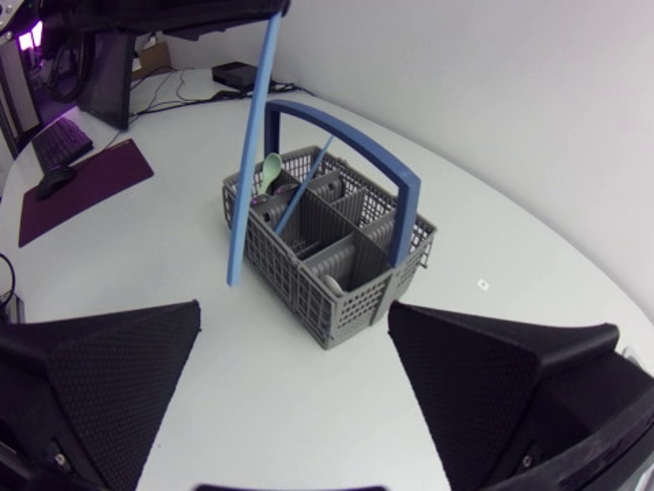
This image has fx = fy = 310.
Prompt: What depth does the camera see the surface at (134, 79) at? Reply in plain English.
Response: The camera is separated from the surface at (134, 79) by 1471 mm.

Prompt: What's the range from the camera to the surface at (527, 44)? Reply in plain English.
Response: The surface at (527, 44) lies at roughly 389 mm from the camera.

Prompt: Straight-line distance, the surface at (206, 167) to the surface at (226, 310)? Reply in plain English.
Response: Going straight from the surface at (206, 167) to the surface at (226, 310) covers 346 mm.

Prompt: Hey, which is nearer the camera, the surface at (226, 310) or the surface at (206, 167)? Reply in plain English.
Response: Of the surface at (226, 310) and the surface at (206, 167), the lower depth value goes to the surface at (226, 310).

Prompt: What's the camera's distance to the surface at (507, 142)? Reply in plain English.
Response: The surface at (507, 142) appears at a camera distance of 540 mm.

